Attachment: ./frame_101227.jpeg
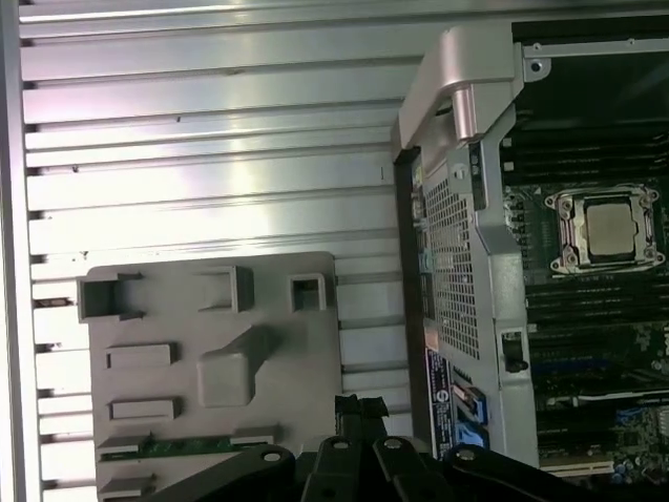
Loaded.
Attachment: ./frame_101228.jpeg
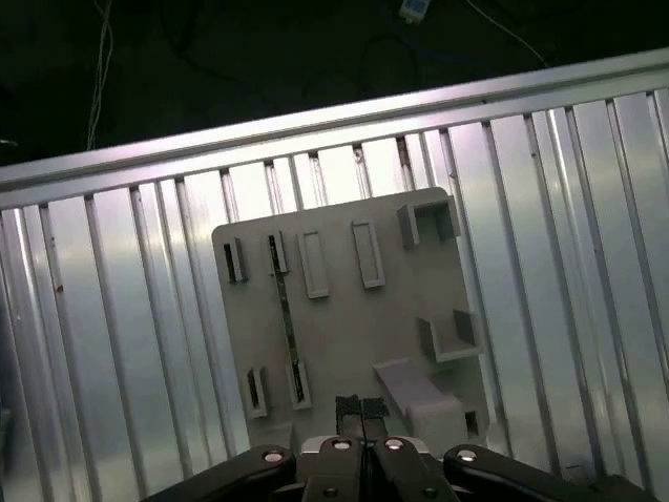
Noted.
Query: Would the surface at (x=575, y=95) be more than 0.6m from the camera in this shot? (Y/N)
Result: N
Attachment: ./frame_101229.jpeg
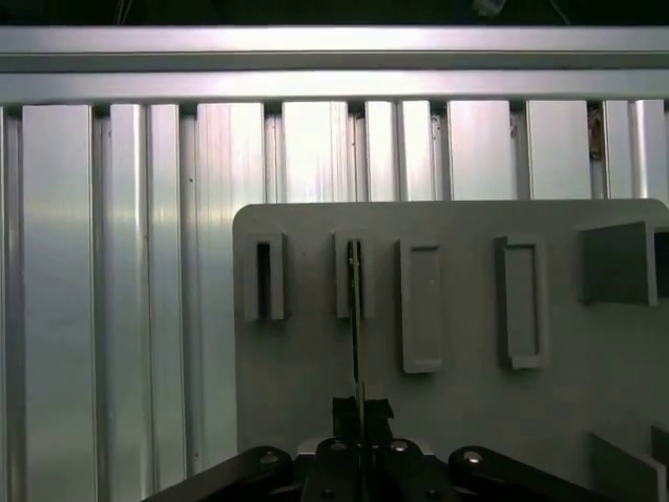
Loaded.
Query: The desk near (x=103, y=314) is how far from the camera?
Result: approximately 0.190m
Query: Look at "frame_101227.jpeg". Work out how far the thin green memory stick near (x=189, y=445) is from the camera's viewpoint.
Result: approximately 0.348m
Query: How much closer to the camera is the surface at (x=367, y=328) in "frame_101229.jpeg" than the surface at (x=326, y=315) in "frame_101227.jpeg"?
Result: 0.179m
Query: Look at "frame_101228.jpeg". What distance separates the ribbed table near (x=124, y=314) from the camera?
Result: approximately 0.357m
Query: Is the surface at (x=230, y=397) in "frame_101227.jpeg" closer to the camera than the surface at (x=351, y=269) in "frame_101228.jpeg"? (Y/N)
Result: Y
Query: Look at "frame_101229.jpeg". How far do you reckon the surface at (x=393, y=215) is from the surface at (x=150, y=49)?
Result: approximately 0.138m
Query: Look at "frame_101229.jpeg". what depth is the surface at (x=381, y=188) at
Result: approximately 0.198m
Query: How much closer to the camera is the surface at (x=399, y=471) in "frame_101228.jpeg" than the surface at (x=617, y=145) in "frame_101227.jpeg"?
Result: 0.263m
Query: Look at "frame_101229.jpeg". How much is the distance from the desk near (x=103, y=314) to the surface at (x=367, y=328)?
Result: approximately 0.121m
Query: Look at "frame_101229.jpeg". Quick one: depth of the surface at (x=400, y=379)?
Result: approximately 0.185m
